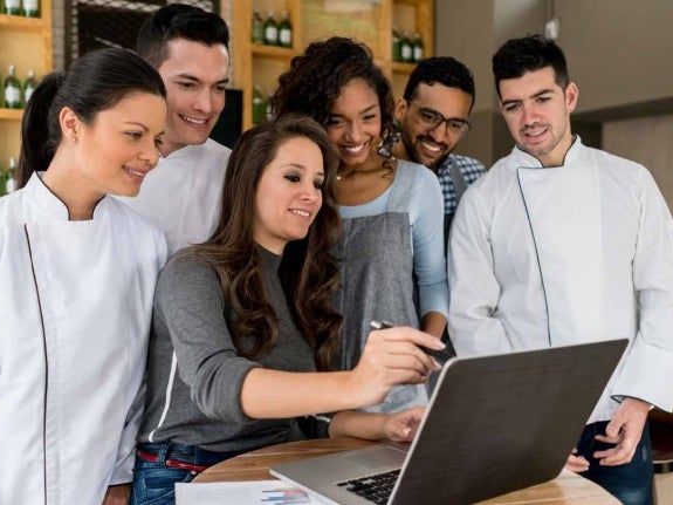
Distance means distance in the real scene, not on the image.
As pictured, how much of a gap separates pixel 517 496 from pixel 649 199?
0.93m

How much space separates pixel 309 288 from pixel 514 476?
0.65 meters

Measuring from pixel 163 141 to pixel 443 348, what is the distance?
3.39 ft

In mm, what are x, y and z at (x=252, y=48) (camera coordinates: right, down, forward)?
(-533, -1288, 4717)

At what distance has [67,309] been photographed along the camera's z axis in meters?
1.35

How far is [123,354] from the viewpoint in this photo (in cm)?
142

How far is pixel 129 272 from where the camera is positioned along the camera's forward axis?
57.0 inches

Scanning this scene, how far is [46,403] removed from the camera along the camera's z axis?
1.33 meters

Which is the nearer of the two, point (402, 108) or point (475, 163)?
point (402, 108)

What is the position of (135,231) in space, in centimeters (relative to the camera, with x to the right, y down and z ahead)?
(-41, -4, 151)

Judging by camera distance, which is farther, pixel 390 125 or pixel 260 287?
pixel 390 125

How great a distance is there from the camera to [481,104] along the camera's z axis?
5146 mm

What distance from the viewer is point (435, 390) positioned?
87 centimetres

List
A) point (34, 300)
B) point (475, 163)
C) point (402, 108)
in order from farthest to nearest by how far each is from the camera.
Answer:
1. point (475, 163)
2. point (402, 108)
3. point (34, 300)

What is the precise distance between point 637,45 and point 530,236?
123 inches

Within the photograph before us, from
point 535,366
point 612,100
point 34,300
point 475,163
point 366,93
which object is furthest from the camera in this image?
point 612,100

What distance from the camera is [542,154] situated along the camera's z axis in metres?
1.87

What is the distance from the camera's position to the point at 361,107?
5.96 ft

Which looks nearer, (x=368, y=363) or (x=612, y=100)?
(x=368, y=363)

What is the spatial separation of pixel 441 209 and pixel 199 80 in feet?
2.28

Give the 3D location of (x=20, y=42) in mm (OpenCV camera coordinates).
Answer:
(-1864, -1236, 4334)

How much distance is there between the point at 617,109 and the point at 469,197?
323 centimetres

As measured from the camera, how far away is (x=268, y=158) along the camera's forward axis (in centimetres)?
155
